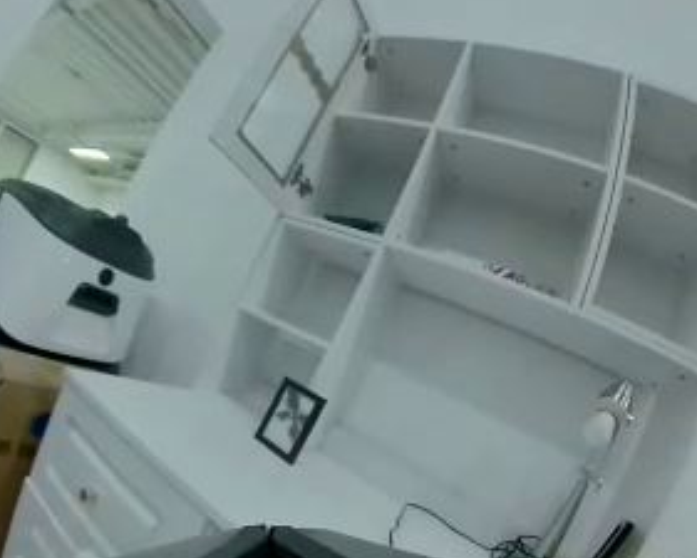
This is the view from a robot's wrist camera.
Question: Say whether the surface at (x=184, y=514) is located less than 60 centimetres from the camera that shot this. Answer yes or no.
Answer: yes

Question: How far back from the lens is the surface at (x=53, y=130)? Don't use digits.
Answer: three hundred ninety-four centimetres

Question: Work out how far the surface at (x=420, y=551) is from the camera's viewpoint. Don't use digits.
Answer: fifty-four centimetres

